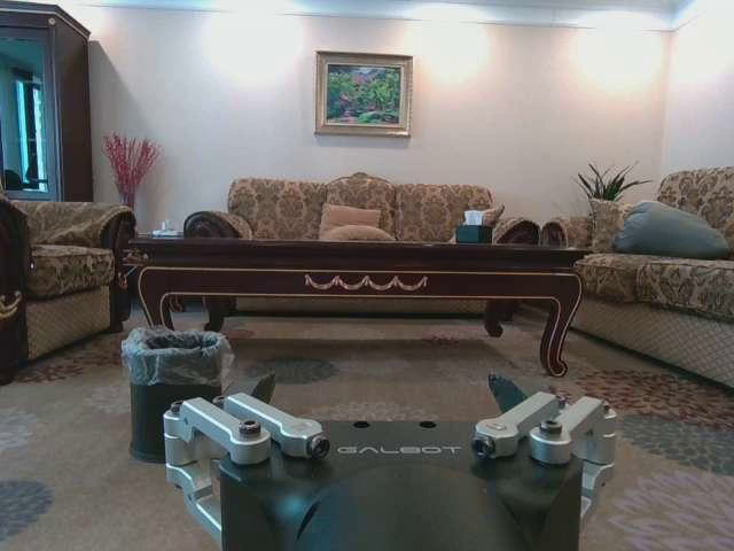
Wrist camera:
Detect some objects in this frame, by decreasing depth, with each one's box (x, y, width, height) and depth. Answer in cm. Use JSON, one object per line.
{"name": "framed painting", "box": [315, 52, 98, 85], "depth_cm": 367.9}
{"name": "green potted plant", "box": [576, 163, 75, 39], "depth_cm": 366.4}
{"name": "red dried branches", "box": [102, 133, 59, 76], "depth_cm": 350.6}
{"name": "beige cushion", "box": [325, 172, 71, 63], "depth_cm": 348.7}
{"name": "beige cushion", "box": [396, 184, 97, 58], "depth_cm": 345.7}
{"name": "brown patterned sofa", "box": [185, 172, 354, 157], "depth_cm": 340.9}
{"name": "beige cushion", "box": [319, 203, 62, 35], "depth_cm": 337.5}
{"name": "dark wooden cabinet", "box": [0, 1, 93, 200], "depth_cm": 322.6}
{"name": "beige cushion", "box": [482, 203, 23, 24], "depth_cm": 296.3}
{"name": "beige cushion", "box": [320, 225, 76, 16], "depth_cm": 277.6}
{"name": "beige cushion", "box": [591, 200, 43, 53], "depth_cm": 250.5}
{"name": "gray pillow", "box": [614, 201, 117, 58], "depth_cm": 217.0}
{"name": "beige cushion", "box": [576, 254, 81, 49], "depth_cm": 209.1}
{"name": "teal tissue box", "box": [455, 225, 37, 18], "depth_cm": 198.4}
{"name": "brown patterned sofa", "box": [0, 195, 135, 188], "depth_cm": 175.4}
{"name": "brown patterned sofa", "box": [541, 168, 193, 218], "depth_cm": 174.7}
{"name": "beige cushion", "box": [28, 245, 87, 53], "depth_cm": 172.1}
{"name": "dark wooden coffee table", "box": [131, 239, 456, 138], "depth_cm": 162.8}
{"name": "beige cushion", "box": [637, 257, 97, 64], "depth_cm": 158.7}
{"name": "black trash can", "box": [122, 327, 112, 136], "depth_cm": 101.2}

